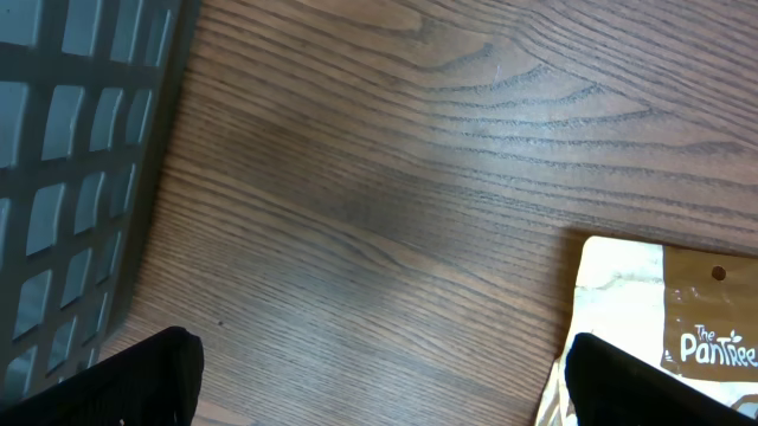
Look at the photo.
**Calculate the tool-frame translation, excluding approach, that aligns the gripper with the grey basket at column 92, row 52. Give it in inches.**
Left by 3.9 in / up by 2.5 in

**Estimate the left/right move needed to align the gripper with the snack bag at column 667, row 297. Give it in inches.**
Right by 5.9 in

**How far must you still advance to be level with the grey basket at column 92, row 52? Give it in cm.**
~7.1 cm

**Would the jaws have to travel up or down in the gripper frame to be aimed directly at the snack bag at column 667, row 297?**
Down

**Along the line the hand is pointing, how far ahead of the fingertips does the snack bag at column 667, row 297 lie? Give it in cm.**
~8.8 cm

